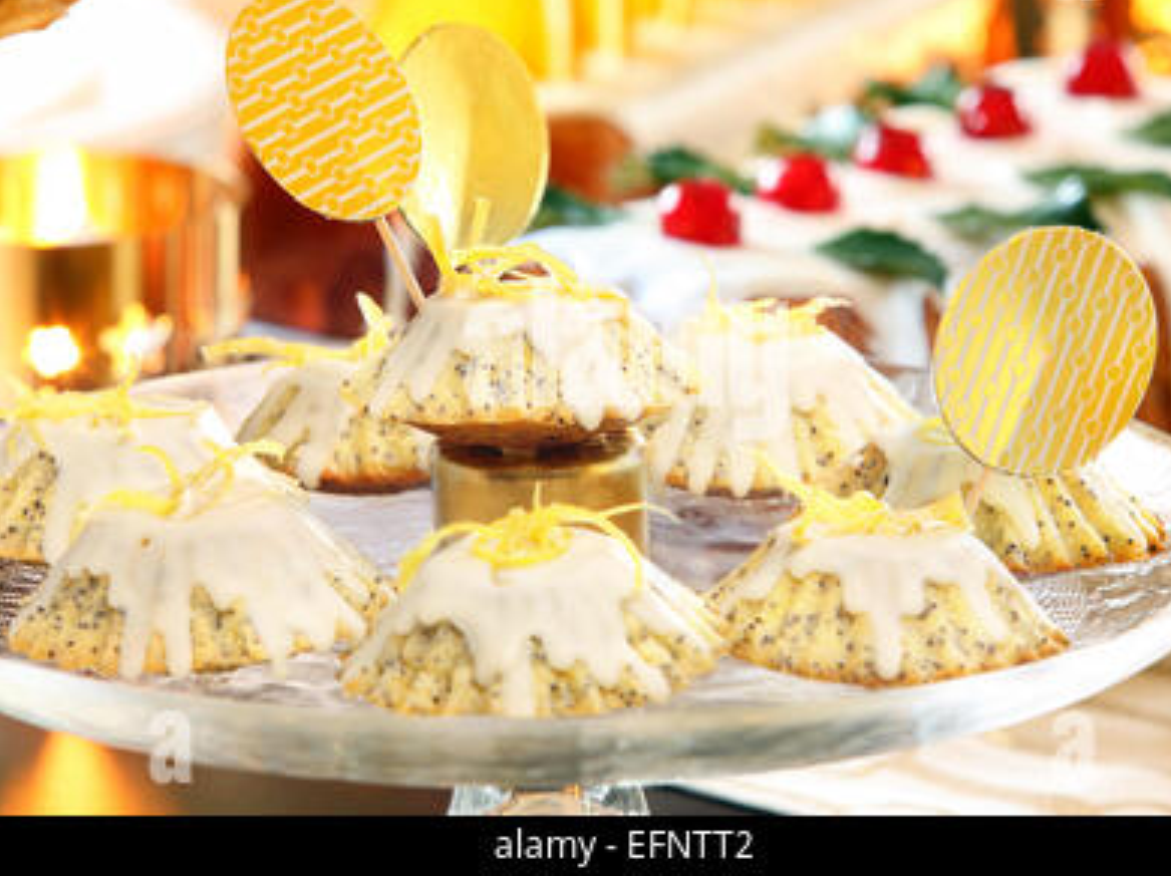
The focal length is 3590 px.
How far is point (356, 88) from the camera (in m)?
0.710
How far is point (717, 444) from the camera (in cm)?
77.9
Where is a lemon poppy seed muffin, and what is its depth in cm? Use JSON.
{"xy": [197, 585], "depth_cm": 67.6}
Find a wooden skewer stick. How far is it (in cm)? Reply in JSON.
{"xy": [401, 260], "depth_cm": 70.6}
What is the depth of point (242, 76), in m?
0.711
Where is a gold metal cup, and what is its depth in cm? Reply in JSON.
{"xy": [543, 480], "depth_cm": 70.2}
